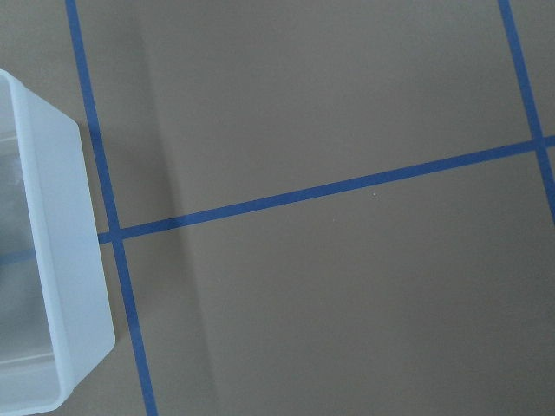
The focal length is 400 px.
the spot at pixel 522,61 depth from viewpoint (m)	0.37
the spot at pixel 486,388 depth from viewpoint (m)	0.36
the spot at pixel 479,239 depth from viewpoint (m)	0.37
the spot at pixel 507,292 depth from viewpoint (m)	0.37
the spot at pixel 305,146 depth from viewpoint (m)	0.38
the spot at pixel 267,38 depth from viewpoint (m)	0.38
